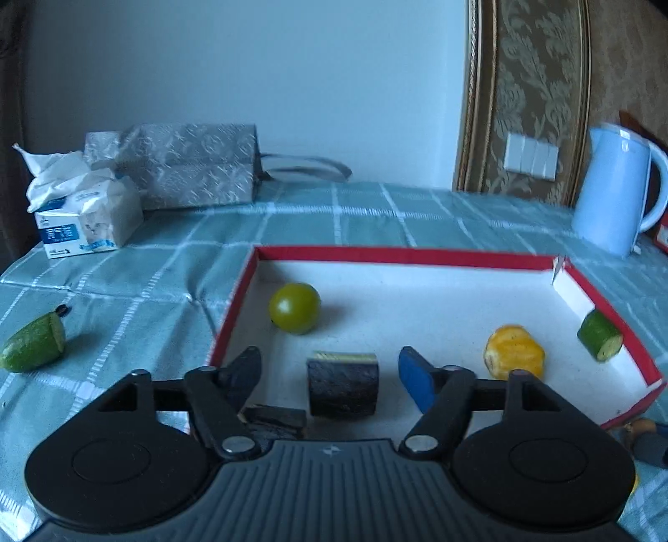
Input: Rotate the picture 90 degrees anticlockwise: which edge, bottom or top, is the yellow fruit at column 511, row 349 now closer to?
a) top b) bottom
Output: a)
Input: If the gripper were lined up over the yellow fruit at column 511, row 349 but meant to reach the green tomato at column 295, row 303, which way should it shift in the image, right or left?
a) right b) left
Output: b)
